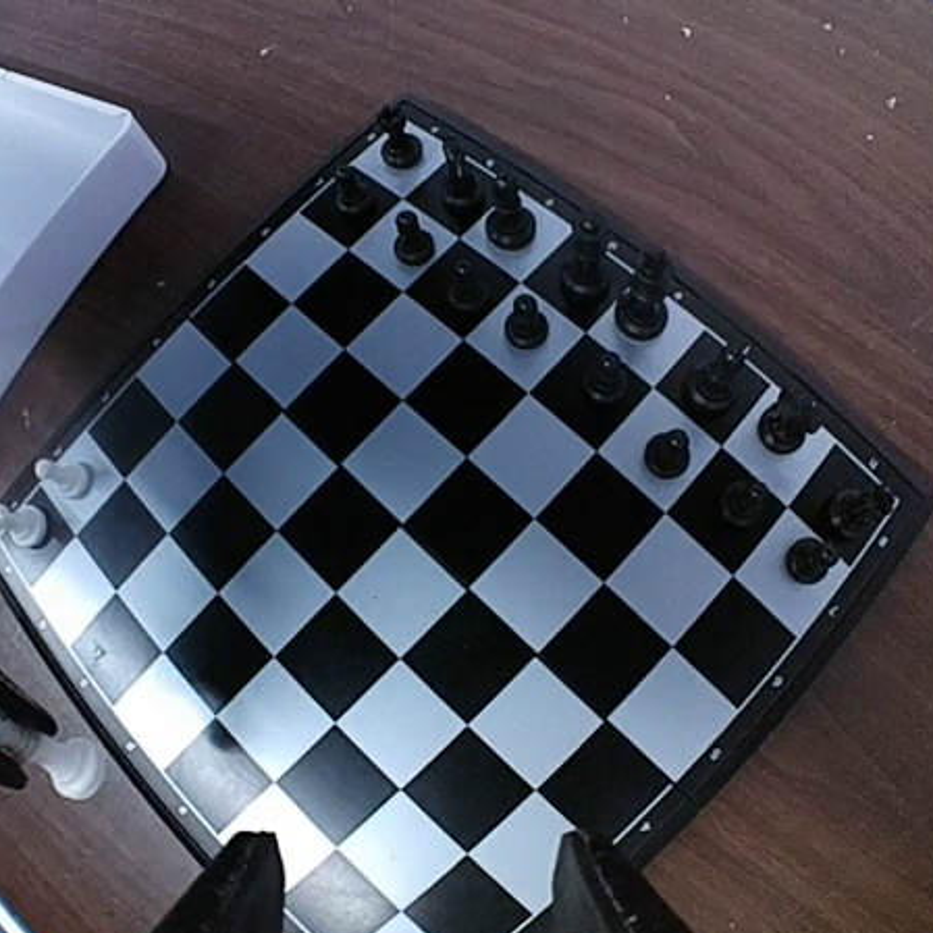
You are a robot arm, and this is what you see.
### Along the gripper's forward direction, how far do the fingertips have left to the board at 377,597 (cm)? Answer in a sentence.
The along-axis distance from the fingertips to the board at 377,597 works out to 14.0 centimeters.

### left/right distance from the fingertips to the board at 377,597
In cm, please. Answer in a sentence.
The horizontal offset in the image from the tool tip to the board at 377,597 is 1.2 centimeters left.

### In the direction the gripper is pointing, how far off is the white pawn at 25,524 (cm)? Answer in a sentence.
The gripper's remaining advance to be level with the white pawn at 25,524 is 17.1 centimeters.

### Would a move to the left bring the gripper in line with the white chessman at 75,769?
yes

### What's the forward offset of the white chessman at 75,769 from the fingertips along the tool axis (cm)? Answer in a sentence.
Ignoring sideways offset, the white chessman at 75,769 is ahead of the fingertips along the gripper's axis by 6.7 centimeters.

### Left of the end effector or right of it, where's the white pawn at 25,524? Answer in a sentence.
The side of the gripper that the white pawn at 25,524 is on is the left.

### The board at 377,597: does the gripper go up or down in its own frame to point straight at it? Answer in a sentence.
To aim directly at the board at 377,597, the end effector must shift, in its own frame, down.

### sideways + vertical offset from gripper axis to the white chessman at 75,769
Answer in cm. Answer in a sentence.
In the gripper's frame, pointing the fingers straight at the white chessman at 75,769 calls for a shift of 9.7 centimeters left and 5.6 centimeters down.

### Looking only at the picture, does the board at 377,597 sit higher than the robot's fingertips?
Yes.

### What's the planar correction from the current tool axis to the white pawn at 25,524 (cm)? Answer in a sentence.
The sideways and vertical offset from the gripper's axis to the white pawn at 25,524 is 15.9 centimeters left and 3.0 centimeters down.

